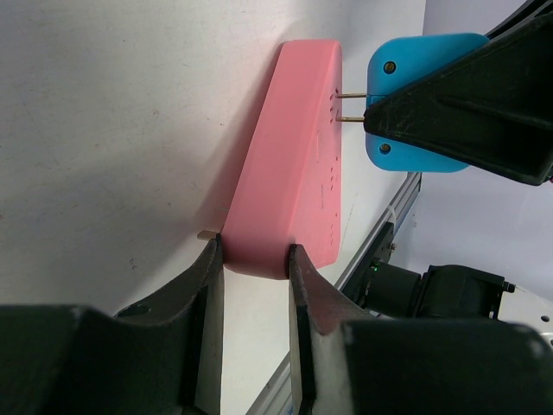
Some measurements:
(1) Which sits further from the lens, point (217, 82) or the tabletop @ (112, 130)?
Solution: Point (217, 82).
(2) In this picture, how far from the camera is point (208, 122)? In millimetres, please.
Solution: About 160 millimetres.
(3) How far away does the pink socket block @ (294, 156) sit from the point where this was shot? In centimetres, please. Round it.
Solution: About 15 centimetres.
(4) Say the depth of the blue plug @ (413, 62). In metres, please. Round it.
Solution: About 0.16 metres.
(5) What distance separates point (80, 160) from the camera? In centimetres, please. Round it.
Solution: About 11 centimetres.
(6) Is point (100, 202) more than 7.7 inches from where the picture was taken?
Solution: No.
